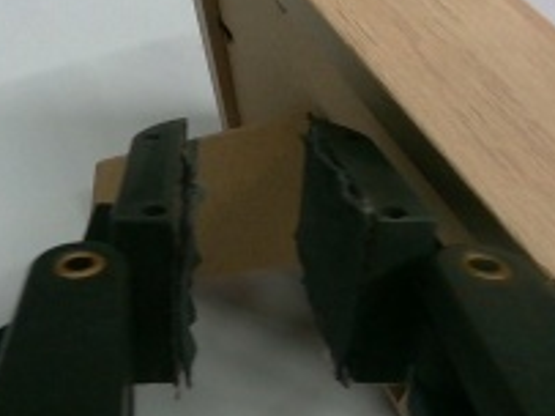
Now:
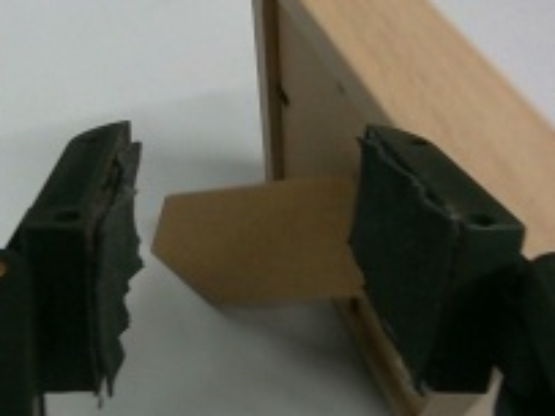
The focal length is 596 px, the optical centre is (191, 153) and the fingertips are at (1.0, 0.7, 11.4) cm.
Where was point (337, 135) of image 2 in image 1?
[287, 69]
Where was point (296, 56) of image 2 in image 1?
out of view
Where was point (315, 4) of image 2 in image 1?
out of view
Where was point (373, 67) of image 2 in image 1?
out of view
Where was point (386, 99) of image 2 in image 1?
[334, 10]
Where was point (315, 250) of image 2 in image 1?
[273, 210]
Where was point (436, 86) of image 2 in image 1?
out of view
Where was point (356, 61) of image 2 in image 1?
out of view
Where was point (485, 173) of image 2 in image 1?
[470, 93]
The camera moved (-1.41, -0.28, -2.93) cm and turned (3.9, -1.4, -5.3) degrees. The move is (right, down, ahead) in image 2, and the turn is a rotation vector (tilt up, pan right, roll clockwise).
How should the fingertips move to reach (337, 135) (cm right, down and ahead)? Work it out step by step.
In image 1: (287, 69)
Lens distortion: small
Without the rotation = (287, 69) rotated by (-3.9, 1.4, 5.3) degrees = (307, 120)
Shift in x = 307 - 337 = -30 px
Pixels from centre = 307 - 191 = 116 px
Depth = (focal length × move right - pixels from centre × move ahead) / shift = (596 × (-1.41) - 116 × (-2.93)) / (-30) = (-840.36 - (-339.88)) / (-30) = -500.48 / (-30) = 16.7 cm
Right of the camera = (x - centre x) × depth / focal length = (337 - 191) × 16.7 / 596 = 4.1 cm
Down from the camera = (y - centre y) × depth / focal length = (135 - 153) × 16.7 / 596 = -0.5 cm
From the fingertips = (right, down, depth) - fingertips = (4.1, -0.5, 16.7) - (1.0, 0.7, 11.4) = (3.1, -1.2, 5.3) cm
Is that point where the fingertips would close? no
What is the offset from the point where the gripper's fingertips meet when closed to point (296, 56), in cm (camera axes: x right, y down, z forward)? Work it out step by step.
In image 1: out of view, so can't triangulate
Depth ≈ 17.9 cm
Right of the camera = (x - centre x) × depth / focal length = (296 - 191) × 17.9 / 596 = 3.2 cm
Down from the camera = (y - centre y) × depth / focal length = (56 - 153) × 17.9 / 596 = -2.9 cm
From the fingertips = (right, down, depth) - fingertips = (3.2, -2.9, 17.9) - (1.0, 0.7, 11.4) = (2.2, -3.6, 6.5) cm
Is that point where the fingertips would close? no
